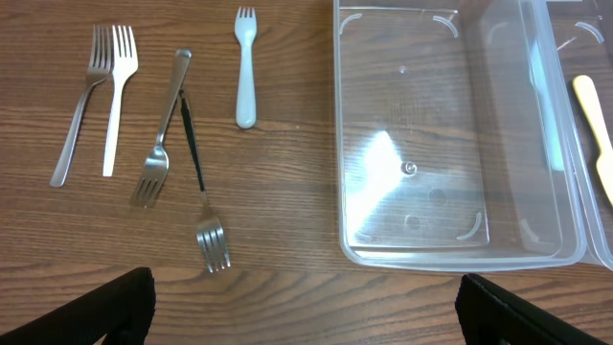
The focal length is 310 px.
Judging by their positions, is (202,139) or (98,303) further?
(202,139)

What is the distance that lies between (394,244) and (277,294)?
0.13 m

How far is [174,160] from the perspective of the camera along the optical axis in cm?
33.1

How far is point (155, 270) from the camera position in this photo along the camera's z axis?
0.996ft

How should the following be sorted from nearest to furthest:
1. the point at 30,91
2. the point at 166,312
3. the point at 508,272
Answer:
the point at 166,312
the point at 508,272
the point at 30,91

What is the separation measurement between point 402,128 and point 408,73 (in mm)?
72

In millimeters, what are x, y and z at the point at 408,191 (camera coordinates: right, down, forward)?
(108, 19, 334)

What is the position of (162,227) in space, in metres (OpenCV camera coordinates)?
(-0.147, 0.055, 0.314)

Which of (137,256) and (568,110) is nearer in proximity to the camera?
(568,110)

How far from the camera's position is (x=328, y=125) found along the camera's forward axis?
0.35 m

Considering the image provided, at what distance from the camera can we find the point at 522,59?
0.998ft

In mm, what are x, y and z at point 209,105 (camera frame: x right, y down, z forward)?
(-110, -76, 347)

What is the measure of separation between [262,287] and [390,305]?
127 mm

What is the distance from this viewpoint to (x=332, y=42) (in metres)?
0.37

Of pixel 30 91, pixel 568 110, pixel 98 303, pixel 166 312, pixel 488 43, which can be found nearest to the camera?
pixel 98 303

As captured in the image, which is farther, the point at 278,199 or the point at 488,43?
the point at 488,43

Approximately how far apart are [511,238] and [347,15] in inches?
12.46

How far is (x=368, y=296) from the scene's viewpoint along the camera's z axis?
1.006 feet

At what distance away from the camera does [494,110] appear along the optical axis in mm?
361

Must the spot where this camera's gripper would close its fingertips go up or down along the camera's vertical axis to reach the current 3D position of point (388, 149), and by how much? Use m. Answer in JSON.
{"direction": "up", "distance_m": 0.061}

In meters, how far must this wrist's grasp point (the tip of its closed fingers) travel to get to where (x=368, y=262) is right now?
0.15

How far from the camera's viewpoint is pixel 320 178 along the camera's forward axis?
1.092ft

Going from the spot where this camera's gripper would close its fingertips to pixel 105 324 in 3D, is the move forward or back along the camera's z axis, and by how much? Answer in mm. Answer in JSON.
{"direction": "back", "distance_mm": 22}

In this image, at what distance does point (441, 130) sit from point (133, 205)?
34.2cm

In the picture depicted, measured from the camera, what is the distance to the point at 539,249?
0.32 meters

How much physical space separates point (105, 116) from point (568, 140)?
1.453ft

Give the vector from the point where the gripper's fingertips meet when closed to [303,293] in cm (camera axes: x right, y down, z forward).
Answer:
(-0.3, 8.4, 20.9)
